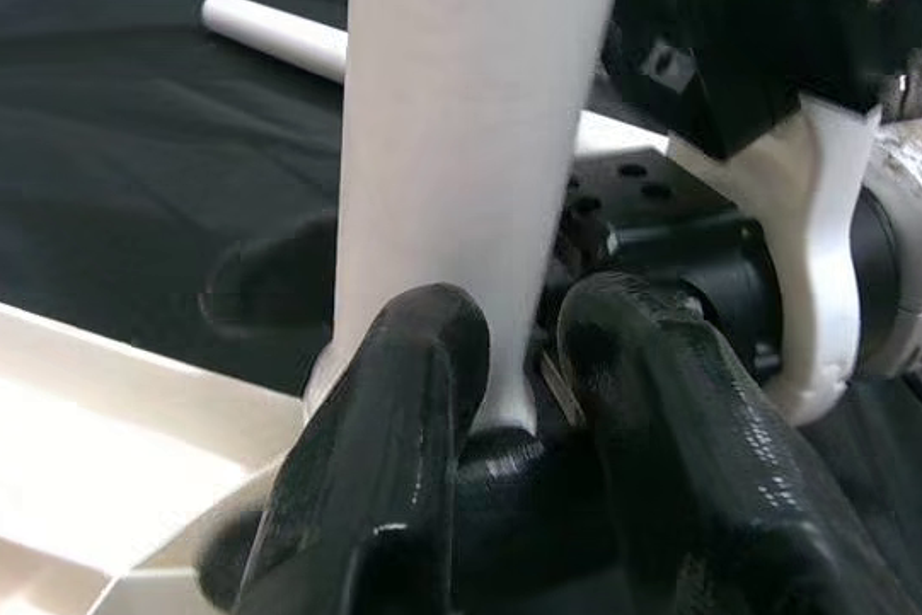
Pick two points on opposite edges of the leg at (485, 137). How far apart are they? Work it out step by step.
Actual size ≈ 3.2 cm
Edge pixels: (343, 124), (573, 146)
Size in pixels = √((573 − 343)² + (146 − 124)²) = 231 px
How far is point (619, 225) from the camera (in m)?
0.119
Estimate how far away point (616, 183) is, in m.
0.132
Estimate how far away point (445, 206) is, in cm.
9.5
